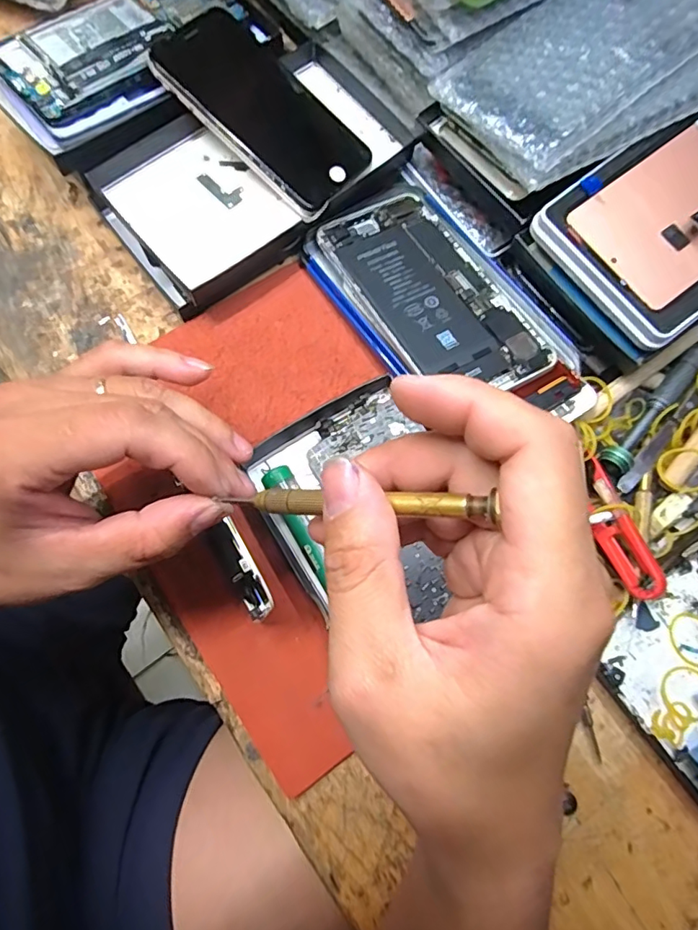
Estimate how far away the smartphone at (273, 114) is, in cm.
32.8
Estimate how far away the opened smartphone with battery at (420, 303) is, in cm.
31.4
